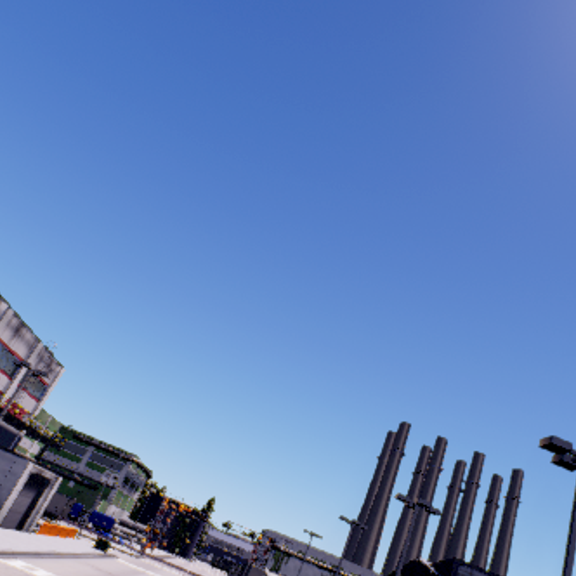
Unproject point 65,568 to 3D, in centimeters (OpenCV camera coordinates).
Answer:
(-1442, 1862, 3732)

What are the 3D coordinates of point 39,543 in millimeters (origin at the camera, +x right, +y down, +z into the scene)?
(-18359, 19374, 42739)

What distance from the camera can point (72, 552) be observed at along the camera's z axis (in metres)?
45.7

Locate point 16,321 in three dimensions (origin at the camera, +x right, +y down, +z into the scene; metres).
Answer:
(-22.73, 3.10, 49.49)

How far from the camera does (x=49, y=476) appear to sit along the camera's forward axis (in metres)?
47.5

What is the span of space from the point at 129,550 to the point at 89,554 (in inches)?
1256

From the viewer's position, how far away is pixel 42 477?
4730 centimetres

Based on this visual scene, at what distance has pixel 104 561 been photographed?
5314 cm

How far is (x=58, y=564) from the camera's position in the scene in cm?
3766

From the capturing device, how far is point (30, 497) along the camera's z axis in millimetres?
46228

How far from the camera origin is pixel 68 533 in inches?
2302

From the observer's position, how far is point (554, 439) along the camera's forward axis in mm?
14658

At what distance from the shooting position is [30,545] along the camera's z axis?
130 ft
